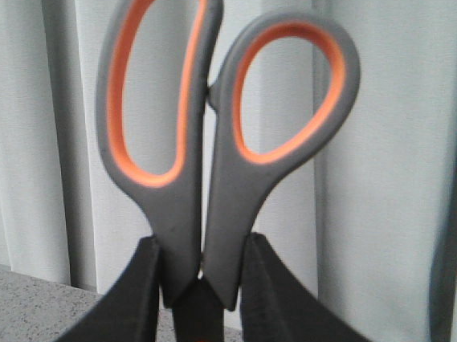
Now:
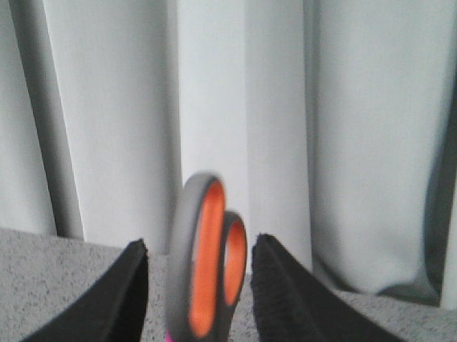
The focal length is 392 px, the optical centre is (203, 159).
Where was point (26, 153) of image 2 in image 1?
[50, 204]
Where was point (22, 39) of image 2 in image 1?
[57, 101]
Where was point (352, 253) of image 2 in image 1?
[360, 321]
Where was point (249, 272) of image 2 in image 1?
hidden
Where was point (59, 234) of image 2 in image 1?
[73, 285]
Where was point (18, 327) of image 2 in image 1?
out of view
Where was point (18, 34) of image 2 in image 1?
[53, 96]
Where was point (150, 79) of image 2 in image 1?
[172, 143]
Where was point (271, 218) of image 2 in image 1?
hidden
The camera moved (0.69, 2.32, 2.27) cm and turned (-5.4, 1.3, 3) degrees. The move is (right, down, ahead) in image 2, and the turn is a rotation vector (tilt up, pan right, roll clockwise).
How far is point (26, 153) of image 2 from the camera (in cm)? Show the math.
In image 1: (50, 204)
Lens distortion: small
Without the rotation = (50, 204) rotated by (5.4, -1.3, -3) degrees = (42, 175)
Parallax in y = 175 - 153 = 22 px
Pixels from centre = 175 - 159 = 16 px
Depth = (focal length * move down - pixels from centre * move ahead) / parallax = (392 * 2.32 - 16 * 2.27) / 22 = (909.44 - 36.32) / 22 = 873.12 / 22 = 39.7 cm
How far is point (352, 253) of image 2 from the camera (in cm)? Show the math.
In image 1: (360, 321)
Lens distortion: small
Without the rotation = (360, 321) rotated by (5.4, -1.3, -3) degrees = (352, 270)
Parallax in y = 270 - 253 = 17 px
Pixels from centre = 270 - 159 = 111 px
Depth = (focal length * move down - pixels from centre * move ahead) / parallax = (392 * 2.32 - 111 * 2.27) / 17 = (909.44 - 251.97) / 17 = 657.47 / 17 = 38.7 cm
